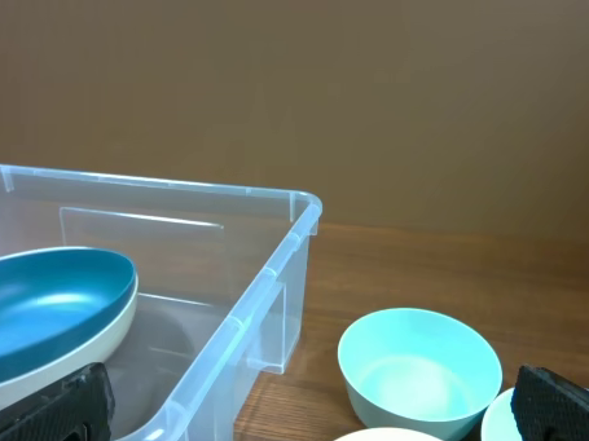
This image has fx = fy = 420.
Straight-line from the fingertips, is the pale blue bowl @ [418, 361] at most 7 in away? True or false?
Answer: false
To bring the container @ [214, 238] to the pale blue bowl @ [418, 361], is the motion to the right or to the left in the image?
Answer: right
On screen, must the container @ [214, 238] move down or up to reach the pale blue bowl @ [418, 361]?
Answer: down
In the direction the gripper is pointing, would moving 9 in take the fingertips beyond the container @ [214, 238]? True or false?
Answer: false
